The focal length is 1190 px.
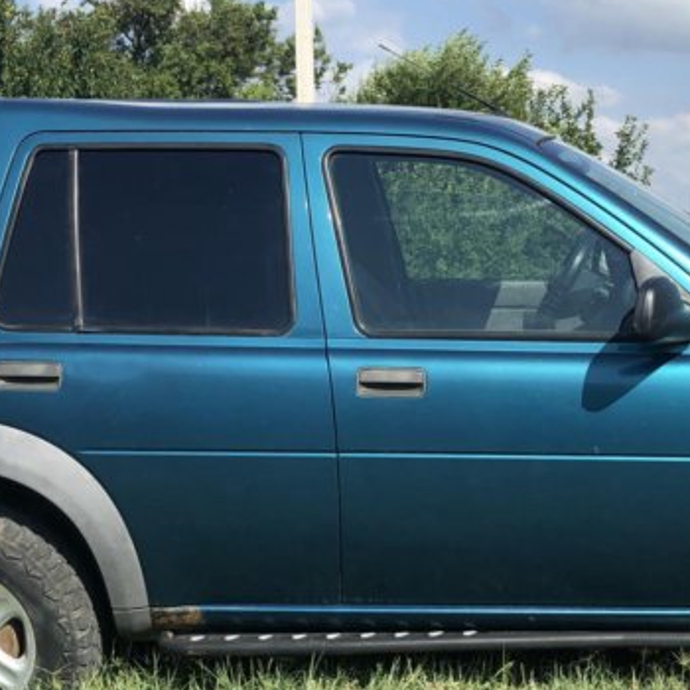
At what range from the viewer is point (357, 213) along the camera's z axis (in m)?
3.70

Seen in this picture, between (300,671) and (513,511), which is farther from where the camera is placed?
(300,671)

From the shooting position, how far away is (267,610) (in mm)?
3607

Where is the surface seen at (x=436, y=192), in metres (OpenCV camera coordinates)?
(0.29, -0.48, 3.72)

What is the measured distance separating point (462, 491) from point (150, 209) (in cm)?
130

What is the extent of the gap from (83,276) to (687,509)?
1938mm

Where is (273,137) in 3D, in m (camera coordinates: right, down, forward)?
(-0.22, -0.64, 3.74)

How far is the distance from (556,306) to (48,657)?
1.88 metres

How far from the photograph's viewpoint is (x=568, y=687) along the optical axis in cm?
357

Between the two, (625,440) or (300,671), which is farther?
(300,671)

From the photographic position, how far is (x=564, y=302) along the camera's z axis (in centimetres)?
357

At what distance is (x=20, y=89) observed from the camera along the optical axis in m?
33.4

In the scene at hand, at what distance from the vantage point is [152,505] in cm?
358

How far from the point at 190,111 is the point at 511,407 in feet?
4.60

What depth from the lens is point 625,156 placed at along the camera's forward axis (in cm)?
3089

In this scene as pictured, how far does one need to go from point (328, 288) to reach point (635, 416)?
986mm

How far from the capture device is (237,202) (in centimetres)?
373

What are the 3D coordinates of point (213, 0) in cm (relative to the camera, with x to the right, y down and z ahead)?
(-518, -1373, 4865)

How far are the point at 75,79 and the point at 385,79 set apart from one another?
28.6 feet

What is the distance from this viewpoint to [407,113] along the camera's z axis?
3.81 metres
